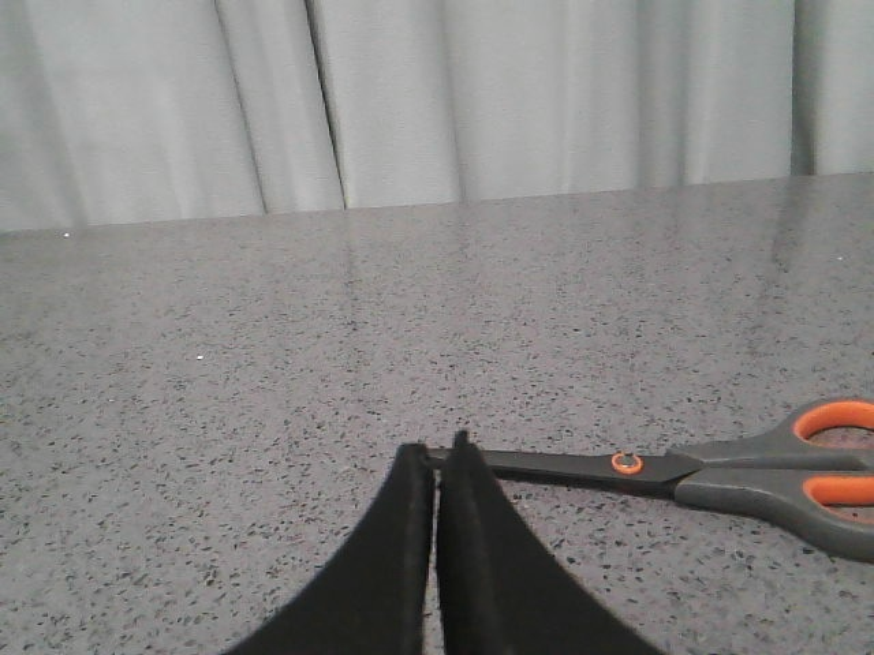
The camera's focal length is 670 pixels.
Would moving the gripper 150 mm in its pointing direction leave it still before the scissors?
1. Yes 2. No
Answer:
2
right shift needed to reach the scissors?
1. Yes 2. No
Answer:
1
